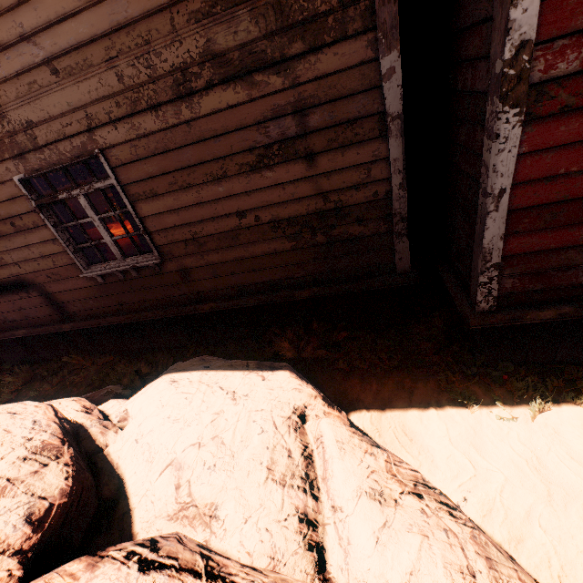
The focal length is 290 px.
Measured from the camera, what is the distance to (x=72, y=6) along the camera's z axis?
8.88 ft

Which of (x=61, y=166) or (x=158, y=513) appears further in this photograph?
(x=61, y=166)

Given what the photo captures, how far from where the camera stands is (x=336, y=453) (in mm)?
2340

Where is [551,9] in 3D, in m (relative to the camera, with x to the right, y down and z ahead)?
(1.52, -1.65, 1.71)

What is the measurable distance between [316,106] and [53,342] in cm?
659

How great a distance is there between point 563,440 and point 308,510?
2.55m

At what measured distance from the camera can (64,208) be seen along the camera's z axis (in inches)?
164

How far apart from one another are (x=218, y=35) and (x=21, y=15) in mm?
1952

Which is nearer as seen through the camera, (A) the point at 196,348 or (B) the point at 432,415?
(B) the point at 432,415

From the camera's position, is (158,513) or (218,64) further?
(218,64)

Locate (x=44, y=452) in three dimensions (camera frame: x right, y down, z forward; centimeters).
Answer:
(-188, 122, 221)

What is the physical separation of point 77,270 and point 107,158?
2026mm

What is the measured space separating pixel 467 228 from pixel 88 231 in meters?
7.84

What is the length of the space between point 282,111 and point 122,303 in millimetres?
3896

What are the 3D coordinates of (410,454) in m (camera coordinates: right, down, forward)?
(1.22, 1.67, 2.99)

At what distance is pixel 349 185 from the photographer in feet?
10.8

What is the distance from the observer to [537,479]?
8.38ft

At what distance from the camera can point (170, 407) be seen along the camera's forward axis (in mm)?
3018

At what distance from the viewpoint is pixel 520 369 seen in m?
3.36

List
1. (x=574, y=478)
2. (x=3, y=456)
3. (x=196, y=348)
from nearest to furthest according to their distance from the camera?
(x=3, y=456) → (x=574, y=478) → (x=196, y=348)

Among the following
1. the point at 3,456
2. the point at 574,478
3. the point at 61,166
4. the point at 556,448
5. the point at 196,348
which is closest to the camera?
the point at 3,456

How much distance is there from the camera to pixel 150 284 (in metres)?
4.54

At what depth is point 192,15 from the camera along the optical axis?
8.66 feet
